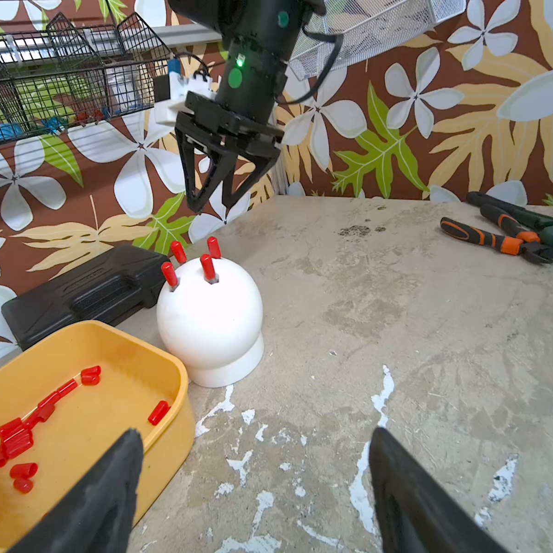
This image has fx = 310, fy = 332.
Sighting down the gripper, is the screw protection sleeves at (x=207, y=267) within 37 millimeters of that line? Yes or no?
No.
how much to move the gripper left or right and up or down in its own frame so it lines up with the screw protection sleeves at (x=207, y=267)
Shift 1.9 inches to the left and 1.8 inches down.
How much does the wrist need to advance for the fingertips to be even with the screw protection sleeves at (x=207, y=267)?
Something like 8.2 inches.
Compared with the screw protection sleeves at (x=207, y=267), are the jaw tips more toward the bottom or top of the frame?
The jaw tips are nearer the bottom of the frame than the screw protection sleeves at (x=207, y=267).
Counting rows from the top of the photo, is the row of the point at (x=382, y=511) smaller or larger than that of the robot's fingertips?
The row number is larger for the point at (x=382, y=511).
